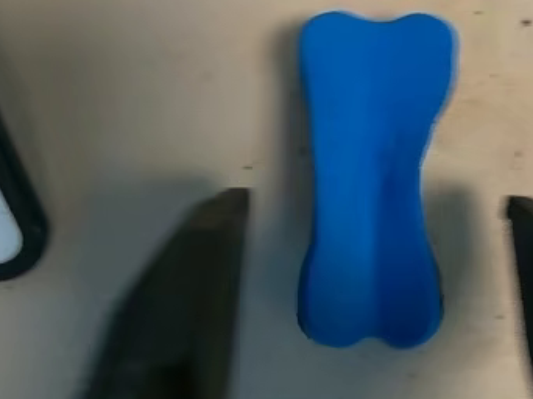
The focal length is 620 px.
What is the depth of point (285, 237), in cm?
13.8
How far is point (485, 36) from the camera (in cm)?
13.9
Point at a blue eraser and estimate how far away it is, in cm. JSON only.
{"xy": [371, 178], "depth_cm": 12.9}
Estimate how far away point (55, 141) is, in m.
0.138
